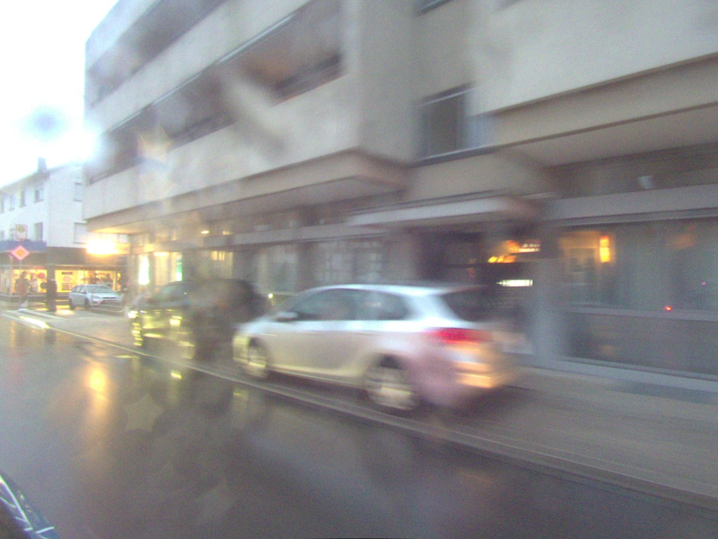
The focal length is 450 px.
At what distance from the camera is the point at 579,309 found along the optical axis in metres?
6.79

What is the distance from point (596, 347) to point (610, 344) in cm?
20

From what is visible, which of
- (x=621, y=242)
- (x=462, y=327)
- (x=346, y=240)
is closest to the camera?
(x=462, y=327)

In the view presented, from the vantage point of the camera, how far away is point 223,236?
48.4 feet

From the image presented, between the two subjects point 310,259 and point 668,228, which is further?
point 310,259

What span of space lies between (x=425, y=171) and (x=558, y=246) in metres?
2.98

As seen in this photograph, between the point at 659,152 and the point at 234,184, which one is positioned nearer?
the point at 659,152

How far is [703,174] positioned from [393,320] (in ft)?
14.9

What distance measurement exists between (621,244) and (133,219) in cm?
1428

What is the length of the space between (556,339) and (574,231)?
5.51 ft

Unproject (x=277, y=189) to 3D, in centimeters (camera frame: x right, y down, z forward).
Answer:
(-171, -163, 942)

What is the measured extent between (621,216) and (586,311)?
145 cm

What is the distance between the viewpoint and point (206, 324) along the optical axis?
8.26 metres

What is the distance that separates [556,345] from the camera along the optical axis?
6961 millimetres

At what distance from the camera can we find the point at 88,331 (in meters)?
14.9

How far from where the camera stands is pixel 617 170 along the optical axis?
6.52 meters

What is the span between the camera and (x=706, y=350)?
5741 mm

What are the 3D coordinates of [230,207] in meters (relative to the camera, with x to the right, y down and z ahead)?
(-3.27, -1.54, 11.40)

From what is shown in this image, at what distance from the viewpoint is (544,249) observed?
7143 mm

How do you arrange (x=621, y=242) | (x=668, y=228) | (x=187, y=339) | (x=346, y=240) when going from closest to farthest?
1. (x=668, y=228)
2. (x=621, y=242)
3. (x=187, y=339)
4. (x=346, y=240)

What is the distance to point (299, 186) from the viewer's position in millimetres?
8925

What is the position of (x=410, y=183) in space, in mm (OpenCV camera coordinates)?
(1044, -1680, 8984)

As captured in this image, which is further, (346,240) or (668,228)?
(346,240)
